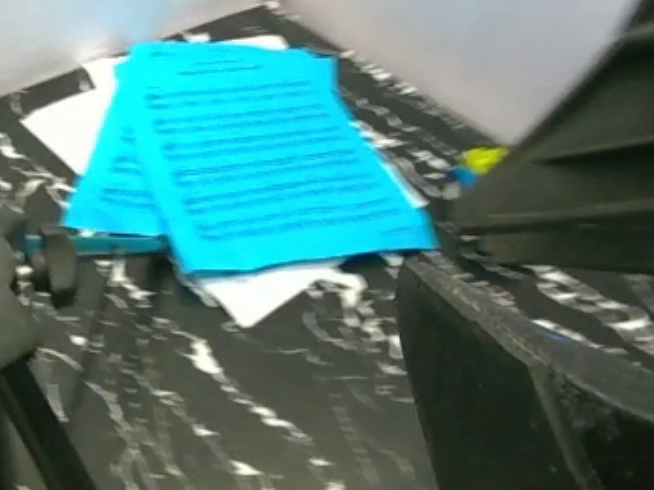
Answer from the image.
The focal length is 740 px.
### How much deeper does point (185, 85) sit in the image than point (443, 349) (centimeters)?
57.4 cm.

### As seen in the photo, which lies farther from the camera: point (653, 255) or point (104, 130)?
Point (104, 130).

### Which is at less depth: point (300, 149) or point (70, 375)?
Point (70, 375).

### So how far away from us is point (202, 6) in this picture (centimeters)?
79.4 cm.

